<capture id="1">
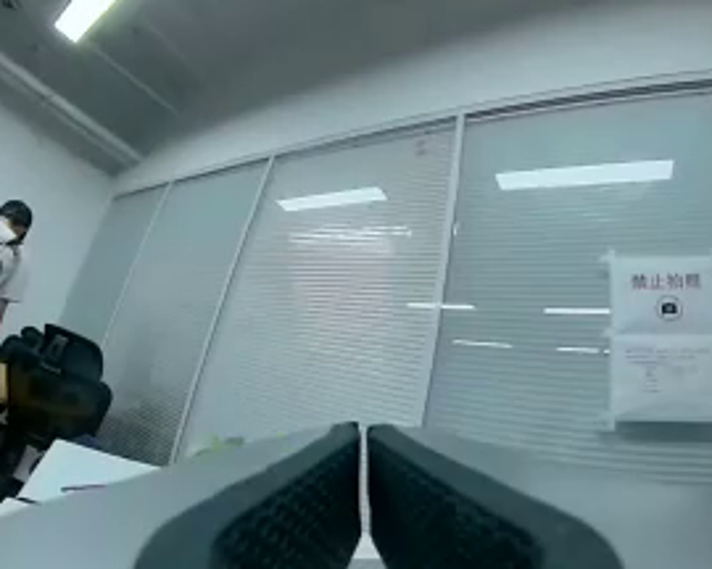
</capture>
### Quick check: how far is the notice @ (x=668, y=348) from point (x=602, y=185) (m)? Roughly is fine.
about 0.6 m

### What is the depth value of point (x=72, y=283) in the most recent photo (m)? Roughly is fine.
about 3.6 m

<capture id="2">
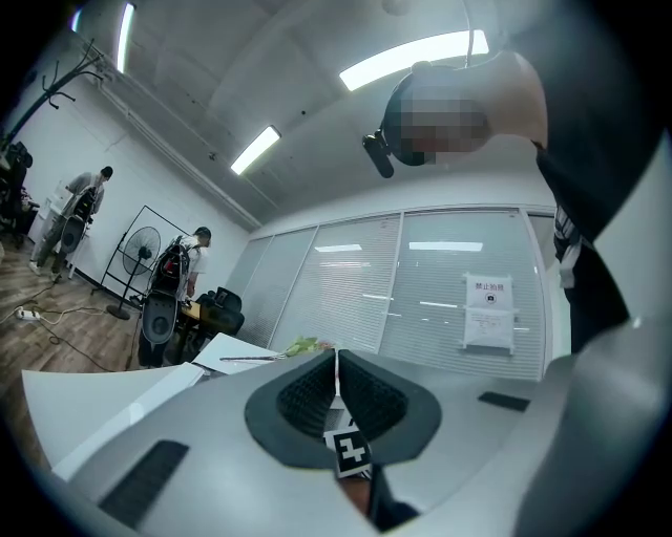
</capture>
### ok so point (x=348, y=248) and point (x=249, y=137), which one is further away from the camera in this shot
point (x=249, y=137)

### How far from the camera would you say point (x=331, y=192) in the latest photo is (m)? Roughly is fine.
about 2.6 m

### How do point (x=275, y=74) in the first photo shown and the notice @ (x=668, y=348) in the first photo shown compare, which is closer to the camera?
the notice @ (x=668, y=348) in the first photo shown

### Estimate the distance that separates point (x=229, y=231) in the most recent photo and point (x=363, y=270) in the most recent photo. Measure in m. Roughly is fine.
about 3.7 m

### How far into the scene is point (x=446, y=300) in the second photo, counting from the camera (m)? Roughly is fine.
about 1.0 m

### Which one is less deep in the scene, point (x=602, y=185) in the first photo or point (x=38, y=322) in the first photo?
point (x=602, y=185) in the first photo

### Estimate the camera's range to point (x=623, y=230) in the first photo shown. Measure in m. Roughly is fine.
about 1.1 m

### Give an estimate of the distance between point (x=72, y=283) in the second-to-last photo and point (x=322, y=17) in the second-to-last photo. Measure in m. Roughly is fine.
about 3.5 m

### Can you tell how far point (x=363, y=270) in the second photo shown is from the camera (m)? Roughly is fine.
about 1.5 m

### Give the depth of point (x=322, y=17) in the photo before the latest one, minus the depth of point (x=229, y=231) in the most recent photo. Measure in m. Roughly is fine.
-0.9 m

